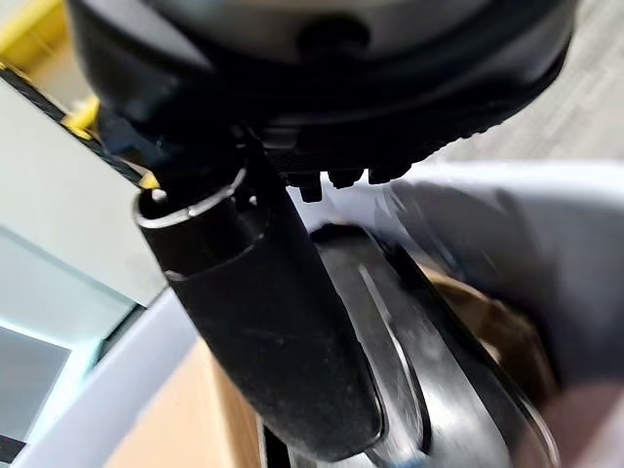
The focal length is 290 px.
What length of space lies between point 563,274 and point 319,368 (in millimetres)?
133

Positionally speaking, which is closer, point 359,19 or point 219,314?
point 359,19

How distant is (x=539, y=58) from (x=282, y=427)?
9.8 centimetres

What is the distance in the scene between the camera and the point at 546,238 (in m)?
0.134

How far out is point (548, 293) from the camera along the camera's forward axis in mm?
151

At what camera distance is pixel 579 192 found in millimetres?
112

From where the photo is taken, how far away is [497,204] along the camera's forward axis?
0.144m

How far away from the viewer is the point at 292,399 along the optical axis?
75mm

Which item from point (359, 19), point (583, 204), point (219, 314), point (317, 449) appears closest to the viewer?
point (359, 19)

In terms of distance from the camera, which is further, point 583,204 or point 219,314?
point 583,204

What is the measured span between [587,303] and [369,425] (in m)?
0.123

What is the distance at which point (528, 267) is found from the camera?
153 millimetres

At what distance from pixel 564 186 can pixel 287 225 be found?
0.119 m

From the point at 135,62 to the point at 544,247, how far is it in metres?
0.166

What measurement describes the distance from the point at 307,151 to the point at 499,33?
0.039 meters

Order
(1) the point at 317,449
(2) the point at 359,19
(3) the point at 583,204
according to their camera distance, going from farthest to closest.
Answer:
(3) the point at 583,204 → (1) the point at 317,449 → (2) the point at 359,19

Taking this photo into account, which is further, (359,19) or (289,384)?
(289,384)

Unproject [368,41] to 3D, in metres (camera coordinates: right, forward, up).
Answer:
(0.008, 0.044, 0.030)

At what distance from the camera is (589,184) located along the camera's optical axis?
4.31 inches

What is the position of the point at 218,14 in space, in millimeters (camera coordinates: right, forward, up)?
(-12, 38, 29)

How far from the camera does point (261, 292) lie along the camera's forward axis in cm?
6.0

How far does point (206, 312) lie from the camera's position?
61mm

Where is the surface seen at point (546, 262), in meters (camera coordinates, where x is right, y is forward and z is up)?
(0.112, 0.142, -0.010)
